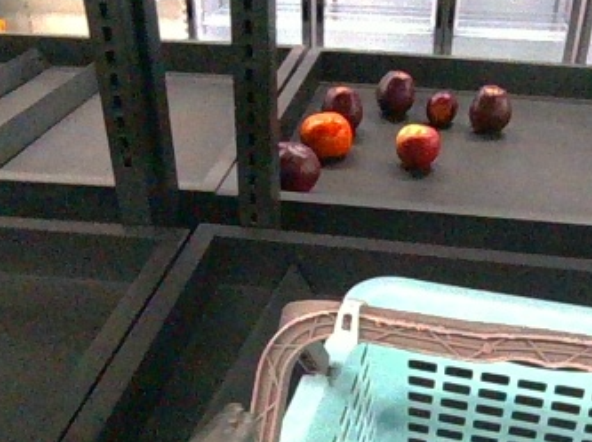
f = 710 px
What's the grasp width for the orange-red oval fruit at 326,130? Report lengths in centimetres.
8.4

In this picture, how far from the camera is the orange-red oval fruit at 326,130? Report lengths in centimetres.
118.1

